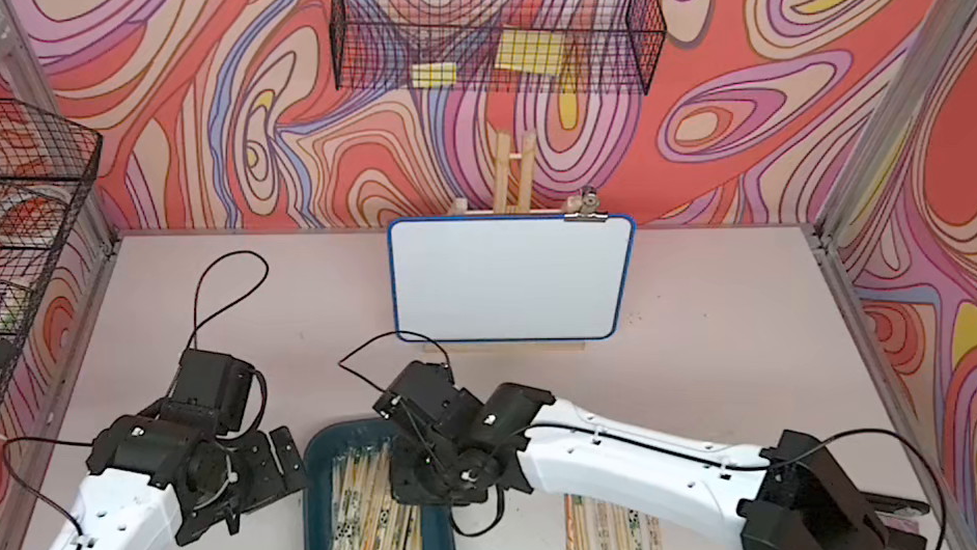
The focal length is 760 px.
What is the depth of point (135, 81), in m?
1.056
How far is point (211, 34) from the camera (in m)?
1.007
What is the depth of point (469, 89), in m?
1.091
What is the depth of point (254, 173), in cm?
118.0
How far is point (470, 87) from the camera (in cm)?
108.9
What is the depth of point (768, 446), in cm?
51.2
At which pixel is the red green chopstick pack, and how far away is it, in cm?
(581, 521), 91.6 cm
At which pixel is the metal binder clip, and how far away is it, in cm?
(585, 207), 88.6 cm
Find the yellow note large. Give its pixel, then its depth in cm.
(519, 50), 91.1 cm
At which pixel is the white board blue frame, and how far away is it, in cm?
(474, 278), 96.7 cm
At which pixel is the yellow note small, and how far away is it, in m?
(443, 75), 0.843 m
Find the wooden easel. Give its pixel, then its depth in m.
(517, 202), 0.915 m
